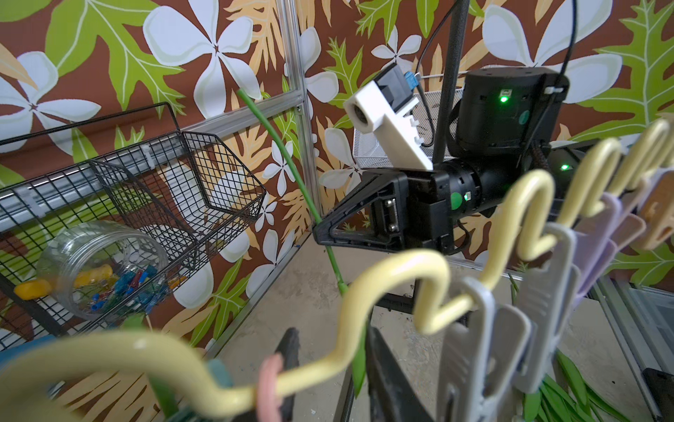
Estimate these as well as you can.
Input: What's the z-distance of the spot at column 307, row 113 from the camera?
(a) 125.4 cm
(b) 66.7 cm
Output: b
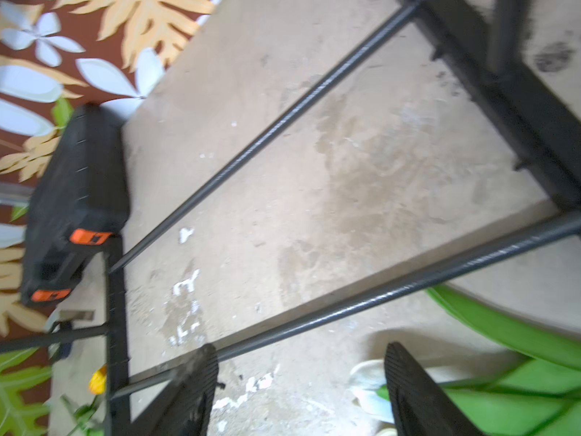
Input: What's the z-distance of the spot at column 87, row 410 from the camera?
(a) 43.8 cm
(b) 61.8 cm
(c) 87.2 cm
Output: a
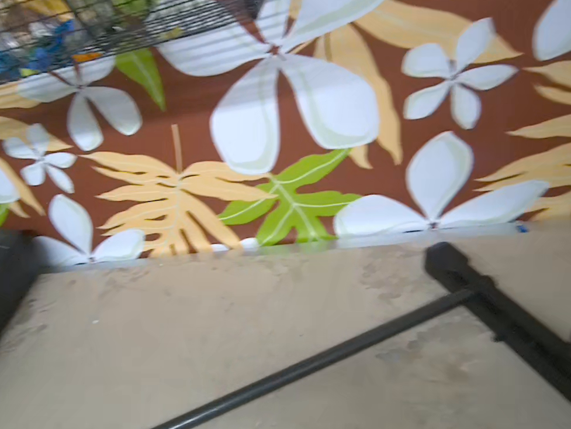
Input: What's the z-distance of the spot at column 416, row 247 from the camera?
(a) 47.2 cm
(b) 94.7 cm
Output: a
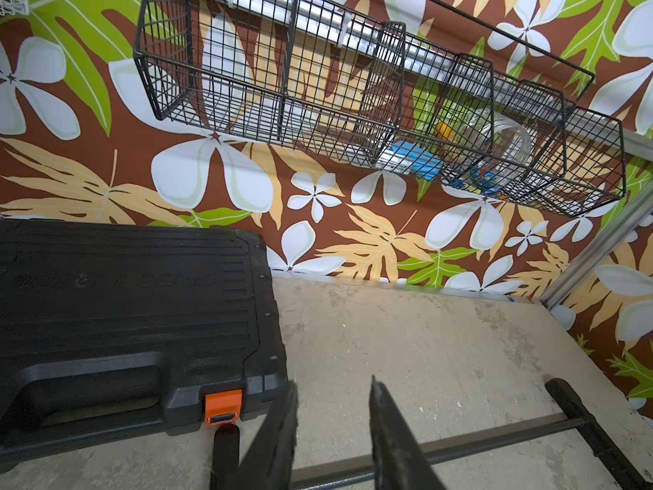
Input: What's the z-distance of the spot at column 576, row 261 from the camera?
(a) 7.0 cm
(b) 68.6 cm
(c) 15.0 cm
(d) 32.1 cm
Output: b
